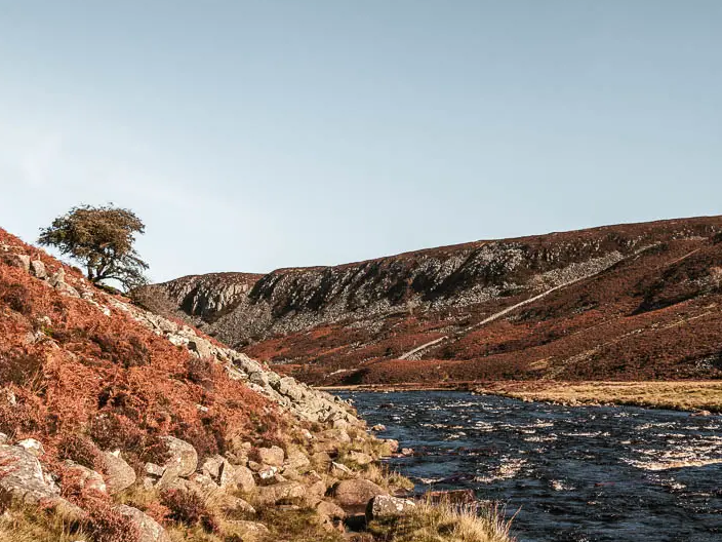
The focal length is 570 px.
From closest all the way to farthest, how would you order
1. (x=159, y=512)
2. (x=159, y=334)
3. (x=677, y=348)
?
(x=159, y=512)
(x=159, y=334)
(x=677, y=348)

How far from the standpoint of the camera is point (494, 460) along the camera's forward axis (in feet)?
74.4

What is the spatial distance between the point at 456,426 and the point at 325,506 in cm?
2157

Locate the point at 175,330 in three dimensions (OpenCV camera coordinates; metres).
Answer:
(-8.06, 2.67, 25.29)

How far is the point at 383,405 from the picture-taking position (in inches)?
2014

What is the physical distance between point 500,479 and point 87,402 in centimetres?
1326

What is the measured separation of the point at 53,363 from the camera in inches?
529

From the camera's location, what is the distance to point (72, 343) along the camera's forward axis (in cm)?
1587

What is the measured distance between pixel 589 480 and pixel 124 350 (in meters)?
15.5

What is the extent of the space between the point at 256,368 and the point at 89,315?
31.1 feet

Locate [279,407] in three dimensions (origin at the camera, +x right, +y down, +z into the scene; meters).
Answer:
(-3.28, 5.58, 22.91)

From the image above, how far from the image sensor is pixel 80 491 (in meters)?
9.20

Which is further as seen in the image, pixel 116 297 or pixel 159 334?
pixel 116 297

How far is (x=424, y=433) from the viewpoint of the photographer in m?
32.0

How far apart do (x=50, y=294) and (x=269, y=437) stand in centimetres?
804

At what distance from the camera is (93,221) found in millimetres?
37965

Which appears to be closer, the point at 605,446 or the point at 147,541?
the point at 147,541

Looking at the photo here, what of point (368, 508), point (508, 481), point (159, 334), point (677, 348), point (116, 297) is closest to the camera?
point (368, 508)

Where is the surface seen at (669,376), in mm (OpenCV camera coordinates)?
(31743, 10867, 55593)

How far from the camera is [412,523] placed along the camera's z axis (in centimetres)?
1268

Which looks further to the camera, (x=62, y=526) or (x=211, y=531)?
(x=211, y=531)

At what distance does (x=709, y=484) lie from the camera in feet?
56.0

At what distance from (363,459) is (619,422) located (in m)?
20.2
